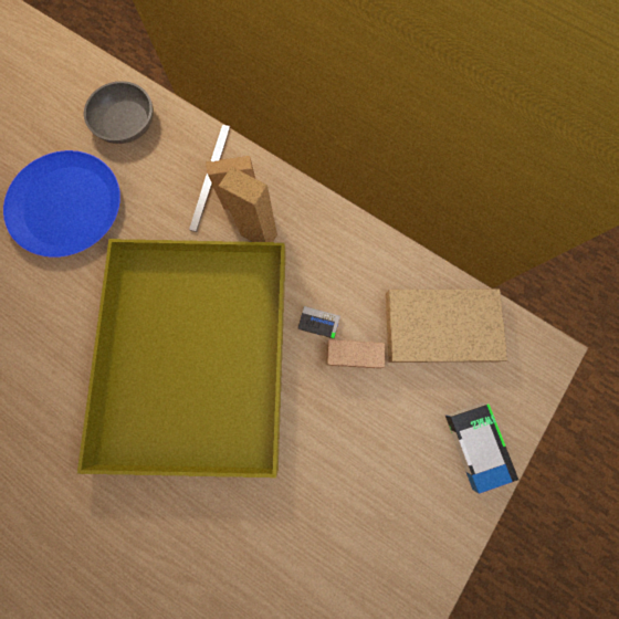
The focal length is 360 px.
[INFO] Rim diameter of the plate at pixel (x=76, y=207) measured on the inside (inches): 7.2 inches
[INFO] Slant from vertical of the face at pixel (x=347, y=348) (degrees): 90 degrees
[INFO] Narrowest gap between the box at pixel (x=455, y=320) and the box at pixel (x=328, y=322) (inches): 2.9 inches
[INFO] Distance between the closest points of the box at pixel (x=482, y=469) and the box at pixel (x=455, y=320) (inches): 2.4 inches
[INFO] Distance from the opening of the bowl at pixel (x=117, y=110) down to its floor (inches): 0.9 inches
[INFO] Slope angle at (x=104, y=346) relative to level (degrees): 89 degrees
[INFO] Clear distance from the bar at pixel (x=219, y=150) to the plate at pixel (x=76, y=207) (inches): 4.5 inches
